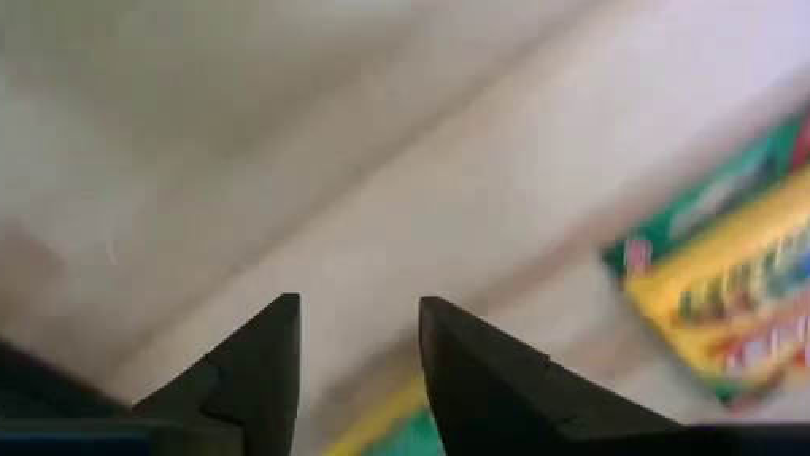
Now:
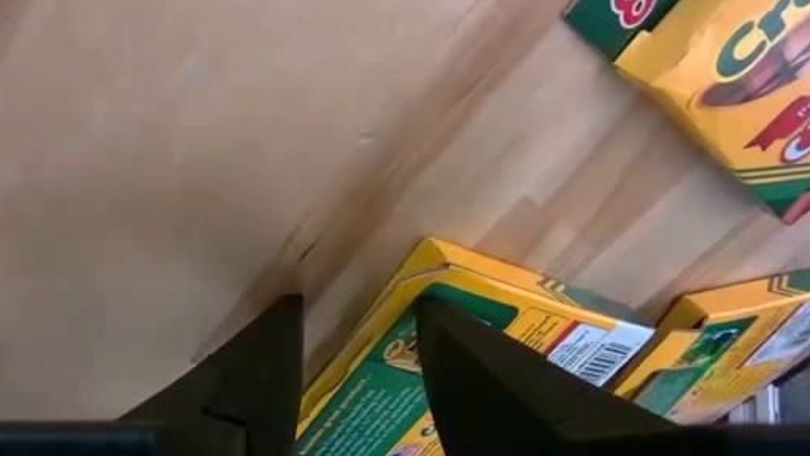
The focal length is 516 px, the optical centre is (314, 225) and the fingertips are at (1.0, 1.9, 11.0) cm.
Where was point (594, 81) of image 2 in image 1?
[605, 294]
